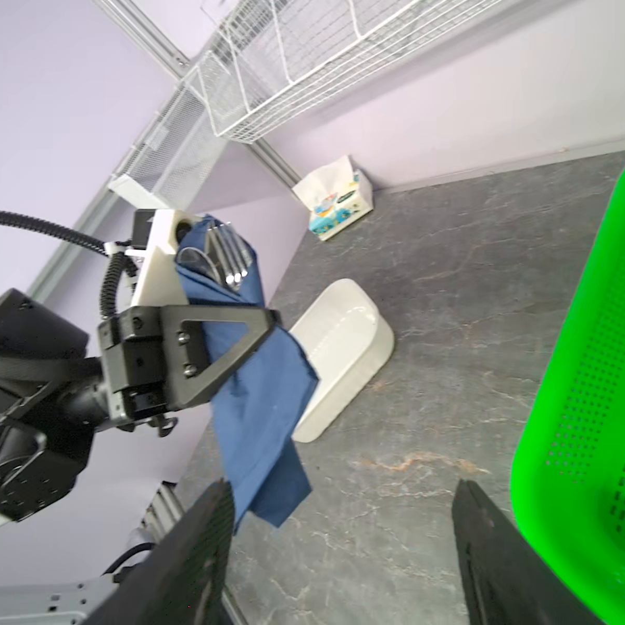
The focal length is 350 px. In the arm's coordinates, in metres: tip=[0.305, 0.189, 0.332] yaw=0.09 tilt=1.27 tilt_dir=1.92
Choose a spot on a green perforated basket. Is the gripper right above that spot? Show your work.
Green perforated basket: at (555, 379)
Spot straight below the gripper: (559, 569)
Offset right in the picture ≈ 0.042 m
Offset up in the picture ≈ 0.114 m
Picture right, in the arm's axes = (cos(yaw), sin(yaw)) = (cos(0.09), sin(0.09)) = (0.996, 0.090)
Picture up, in the arm's axes = (-sin(yaw), cos(yaw)) = (-0.090, 0.996)
Move = offset right * picture right + offset up * picture up = 0.042 * (0.996, 0.090) + 0.114 * (-0.090, 0.996) = (0.032, 0.117) m
Goal = tip + move = (0.305, 0.189) + (0.032, 0.117) = (0.337, 0.306) m
Length of the move = sqrt(0.032^2 + 0.117^2) = 0.121 m
Lined up (within 0.02 m)? 0.121 >= 0.02, so no
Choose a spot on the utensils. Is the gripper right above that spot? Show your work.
Utensils: at (231, 254)
Spot straight below the gripper: (559, 569)
Offset right in the picture ≈ -0.095 m
Offset up in the picture ≈ 0.158 m
Picture right, in the arm's axes = (cos(yaw), sin(yaw)) = (cos(0.09), sin(0.09)) = (0.996, 0.090)
Picture up, in the arm's axes = (-sin(yaw), cos(yaw)) = (-0.090, 0.996)
Move = offset right * picture right + offset up * picture up = -0.095 * (0.996, 0.090) + 0.158 * (-0.090, 0.996) = (-0.109, 0.149) m
Goal = tip + move = (0.305, 0.189) + (-0.109, 0.149) = (0.196, 0.338) m
Length of the move = sqrt((-0.109)^2 + 0.149^2) = 0.185 m
Lined up (within 0.02 m)? 0.185 >= 0.02, so no
